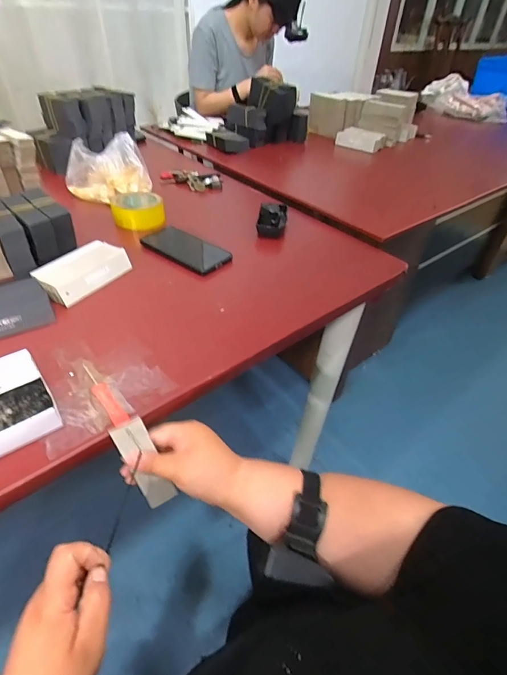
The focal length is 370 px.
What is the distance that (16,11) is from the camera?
138.1cm

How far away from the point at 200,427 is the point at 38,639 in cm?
21.1

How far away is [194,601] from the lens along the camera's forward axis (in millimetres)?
879

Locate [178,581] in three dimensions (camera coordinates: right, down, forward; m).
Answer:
(-0.185, 0.599, 0.907)

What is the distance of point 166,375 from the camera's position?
0.433m

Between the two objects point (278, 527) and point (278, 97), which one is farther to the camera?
point (278, 97)

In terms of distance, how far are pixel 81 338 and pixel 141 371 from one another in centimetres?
10.7

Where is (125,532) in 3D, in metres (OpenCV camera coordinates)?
(-0.329, 0.503, 0.952)

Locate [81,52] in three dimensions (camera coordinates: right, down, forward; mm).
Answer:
(-710, -1179, 1527)

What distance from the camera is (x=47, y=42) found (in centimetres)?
146.9

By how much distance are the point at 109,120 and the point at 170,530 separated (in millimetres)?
1057

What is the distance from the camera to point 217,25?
138.5cm

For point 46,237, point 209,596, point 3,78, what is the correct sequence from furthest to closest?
point 3,78 > point 209,596 > point 46,237

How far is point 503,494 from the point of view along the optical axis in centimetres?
123.6

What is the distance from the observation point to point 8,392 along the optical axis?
40.5 centimetres

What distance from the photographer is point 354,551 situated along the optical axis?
1.161 ft

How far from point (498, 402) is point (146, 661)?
1.143 metres

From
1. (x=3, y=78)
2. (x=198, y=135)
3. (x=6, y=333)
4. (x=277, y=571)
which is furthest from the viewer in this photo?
(x=3, y=78)

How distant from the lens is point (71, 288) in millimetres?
525

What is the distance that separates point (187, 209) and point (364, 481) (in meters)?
0.712

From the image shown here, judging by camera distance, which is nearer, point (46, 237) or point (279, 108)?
point (46, 237)

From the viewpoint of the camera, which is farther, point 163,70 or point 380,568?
point 163,70

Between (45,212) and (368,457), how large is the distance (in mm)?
1248
